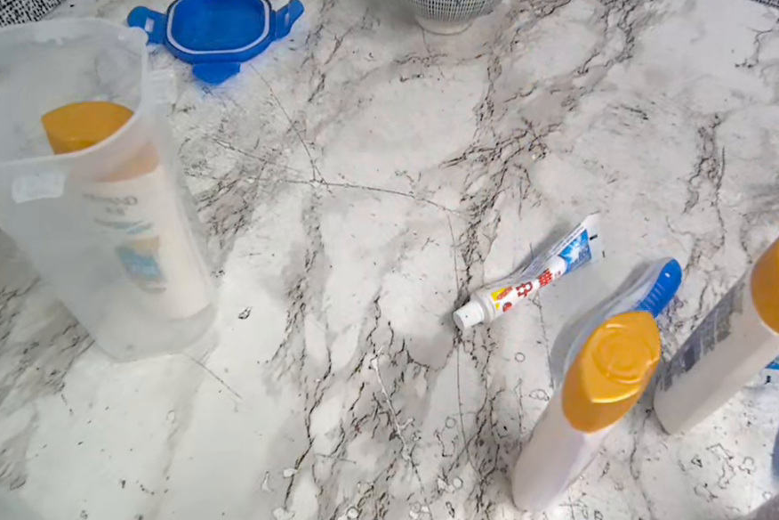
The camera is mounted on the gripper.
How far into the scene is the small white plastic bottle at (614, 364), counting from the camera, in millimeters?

The small white plastic bottle at (614, 364) sits about 190mm away.

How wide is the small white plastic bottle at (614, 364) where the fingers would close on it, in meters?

Somewhere near 0.019m.

